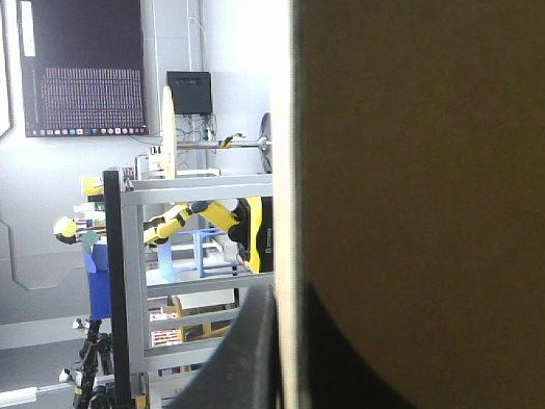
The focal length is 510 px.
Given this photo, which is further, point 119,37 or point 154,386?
point 119,37

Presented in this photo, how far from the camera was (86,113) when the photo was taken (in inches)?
192.46

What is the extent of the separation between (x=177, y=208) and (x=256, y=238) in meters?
0.577

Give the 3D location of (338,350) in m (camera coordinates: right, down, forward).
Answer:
(0.011, 0.024, 0.087)

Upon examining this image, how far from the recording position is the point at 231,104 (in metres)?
4.774

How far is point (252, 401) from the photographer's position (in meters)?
0.074

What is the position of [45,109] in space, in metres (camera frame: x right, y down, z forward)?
(-2.095, -0.877, 4.777)

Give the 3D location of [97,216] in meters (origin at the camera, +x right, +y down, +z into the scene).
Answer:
(-0.883, 0.062, 2.616)

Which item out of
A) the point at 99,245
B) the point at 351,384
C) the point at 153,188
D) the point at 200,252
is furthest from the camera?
the point at 200,252

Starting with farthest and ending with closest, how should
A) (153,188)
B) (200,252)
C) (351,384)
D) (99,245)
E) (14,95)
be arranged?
(14,95) > (200,252) > (99,245) > (153,188) > (351,384)

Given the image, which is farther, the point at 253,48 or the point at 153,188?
the point at 253,48

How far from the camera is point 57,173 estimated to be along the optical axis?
488.3 centimetres

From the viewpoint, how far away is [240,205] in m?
3.307

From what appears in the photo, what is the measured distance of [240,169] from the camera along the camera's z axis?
432.1 centimetres

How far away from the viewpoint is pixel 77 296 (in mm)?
5064

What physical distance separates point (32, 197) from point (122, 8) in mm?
1963

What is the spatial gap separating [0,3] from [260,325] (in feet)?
17.683

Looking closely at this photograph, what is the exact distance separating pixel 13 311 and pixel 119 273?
3.946 meters

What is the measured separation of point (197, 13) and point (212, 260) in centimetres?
256.4

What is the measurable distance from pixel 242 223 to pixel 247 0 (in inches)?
84.04

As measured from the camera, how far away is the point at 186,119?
198.98 inches

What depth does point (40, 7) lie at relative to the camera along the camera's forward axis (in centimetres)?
467.2

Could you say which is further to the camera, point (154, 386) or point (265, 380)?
point (154, 386)
